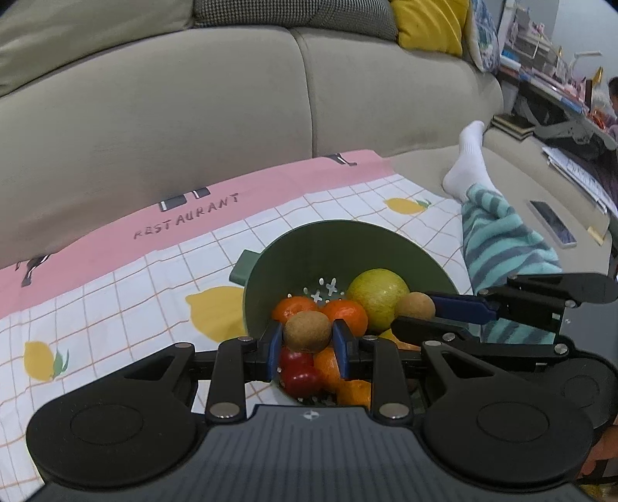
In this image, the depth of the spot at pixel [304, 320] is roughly 15 centimetres.
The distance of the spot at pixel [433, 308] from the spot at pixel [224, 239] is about 27 centimetres.
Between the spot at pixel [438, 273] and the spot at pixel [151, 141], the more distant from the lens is the spot at pixel [151, 141].
